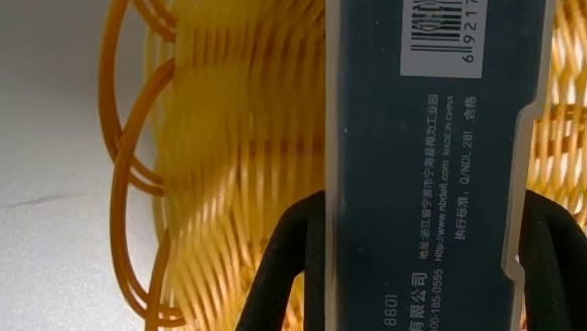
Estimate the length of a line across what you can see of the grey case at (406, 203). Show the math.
Real span ≈ 3.2 cm
Edges: (327, 203), (523, 205)
Span in the image = √((523 - 327)² + (205 - 203)²) = 196 px
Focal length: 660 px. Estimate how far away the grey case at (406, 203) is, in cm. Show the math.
Distance from the camera = focal length · real span / span in the image = 660 · 3.2 / 196 = 10.8 cm
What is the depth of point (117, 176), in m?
0.133
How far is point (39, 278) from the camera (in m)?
0.189
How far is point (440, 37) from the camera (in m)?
0.098
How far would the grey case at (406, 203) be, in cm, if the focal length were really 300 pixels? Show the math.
Distance from the camera = focal length · real span / span in the image = 300 · 3.2 / 196 = 4.9 cm
